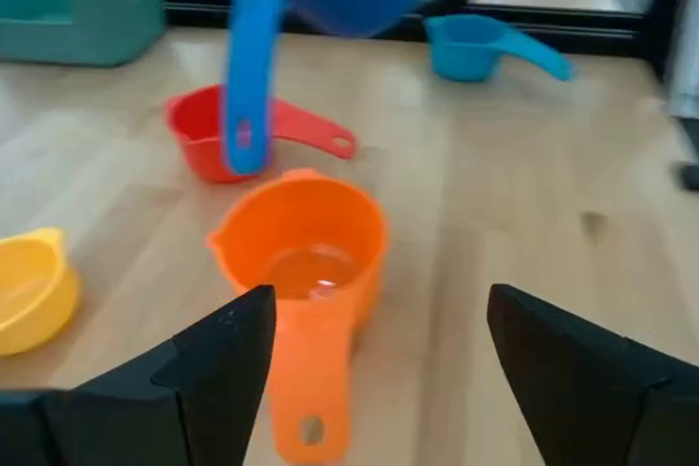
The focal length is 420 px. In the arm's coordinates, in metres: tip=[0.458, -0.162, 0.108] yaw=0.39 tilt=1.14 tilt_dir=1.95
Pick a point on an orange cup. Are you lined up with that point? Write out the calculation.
Orange cup: at (299, 240)
Spot straight below the gripper: (366, 453)
Offset right in the image ≈ -0.035 m
Offset up in the image ≈ 0.109 m
Image right, in the arm's axes = (cos(yaw), sin(yaw)) = (cos(0.39), sin(0.39)) = (0.925, 0.380)
Image up, in the arm's axes = (-sin(yaw), cos(yaw)) = (-0.380, 0.925)
Move = offset right × image right + offset up × image up = -0.035 × (0.925, 0.380) + 0.109 × (-0.380, 0.925) = (-0.074, 0.088) m
Target = tip + move = (0.458, -0.162) + (-0.074, 0.088) = (0.384, -0.074) m
Distance to move = √((-0.074)² + 0.088²) = 0.115 m
Lined up (within 0.02 m)? 0.115 ≥ 0.02, so no
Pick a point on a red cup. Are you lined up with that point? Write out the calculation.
Red cup: at (193, 109)
Spot straight below the gripper: (366, 453)
Offset right in the image ≈ -0.124 m
Offset up in the image ≈ 0.228 m
Image right, in the arm's axes = (cos(yaw), sin(yaw)) = (cos(0.39), sin(0.39)) = (0.925, 0.380)
Image up, in the arm's axes = (-sin(yaw), cos(yaw)) = (-0.380, 0.925)
Move = offset right × image right + offset up × image up = -0.124 × (0.925, 0.380) + 0.228 × (-0.380, 0.925) = (-0.201, 0.164) m
Target = tip + move = (0.458, -0.162) + (-0.201, 0.164) = (0.257, 0.002) m
Distance to move = √((-0.201)² + 0.164²) = 0.259 m
Lined up (within 0.02 m)? 0.259 ≥ 0.02, so no
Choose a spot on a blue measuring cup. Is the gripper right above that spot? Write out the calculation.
Blue measuring cup: at (473, 38)
Spot straight below the gripper: (366, 453)
Offset right in the image ≈ 0.115 m
Offset up in the image ≈ 0.356 m
Image right, in the arm's axes = (cos(yaw), sin(yaw)) = (cos(0.39), sin(0.39)) = (0.925, 0.380)
Image up, in the arm's axes = (-sin(yaw), cos(yaw)) = (-0.380, 0.925)
Move = offset right × image right + offset up × image up = 0.115 × (0.925, 0.380) + 0.356 × (-0.380, 0.925) = (-0.029, 0.373) m
Target = tip + move = (0.458, -0.162) + (-0.029, 0.373) = (0.429, 0.211) m
Distance to move = √((-0.029)² + 0.373²) = 0.374 m
Lined up (within 0.02 m)? 0.374 ≥ 0.02, so no
